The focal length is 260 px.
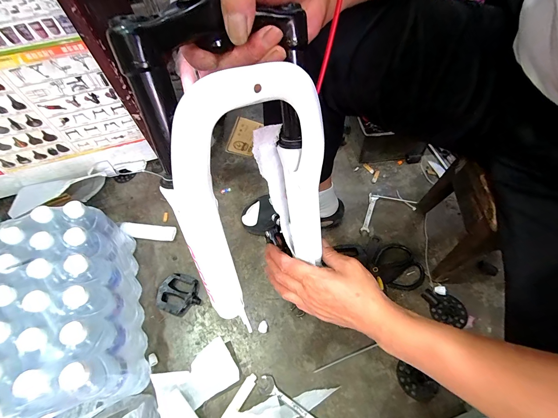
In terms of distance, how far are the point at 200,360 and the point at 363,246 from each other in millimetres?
455

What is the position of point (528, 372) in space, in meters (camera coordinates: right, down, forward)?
(0.213, 0.140, 0.225)

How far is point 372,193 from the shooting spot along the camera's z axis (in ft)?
2.507

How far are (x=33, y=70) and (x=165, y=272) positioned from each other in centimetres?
53.7

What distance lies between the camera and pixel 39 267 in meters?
0.473

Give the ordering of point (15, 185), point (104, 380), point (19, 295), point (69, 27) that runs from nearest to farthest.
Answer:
point (104, 380) → point (19, 295) → point (69, 27) → point (15, 185)

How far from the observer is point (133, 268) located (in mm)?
670

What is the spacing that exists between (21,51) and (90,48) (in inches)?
6.10

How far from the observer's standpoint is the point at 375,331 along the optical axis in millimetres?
296

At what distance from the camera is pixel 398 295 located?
23.90 inches

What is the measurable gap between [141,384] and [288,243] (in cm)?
45.6

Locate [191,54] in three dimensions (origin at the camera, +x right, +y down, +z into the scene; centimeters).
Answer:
(-7.1, -12.4, 21.2)

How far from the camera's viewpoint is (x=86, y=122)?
704 millimetres

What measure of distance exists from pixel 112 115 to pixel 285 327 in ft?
2.321

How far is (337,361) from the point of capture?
54.3 cm

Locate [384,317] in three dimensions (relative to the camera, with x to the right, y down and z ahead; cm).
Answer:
(11.6, 12.0, 28.9)

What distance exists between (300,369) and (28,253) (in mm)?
596

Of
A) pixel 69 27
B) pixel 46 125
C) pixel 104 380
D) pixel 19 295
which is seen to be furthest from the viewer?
pixel 46 125

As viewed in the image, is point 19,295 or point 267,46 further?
point 19,295

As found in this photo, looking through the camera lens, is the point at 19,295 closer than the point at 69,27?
Yes

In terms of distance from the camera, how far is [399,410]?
0.495 m

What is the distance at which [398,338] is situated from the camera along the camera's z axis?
0.910ft

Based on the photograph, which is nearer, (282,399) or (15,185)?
(282,399)
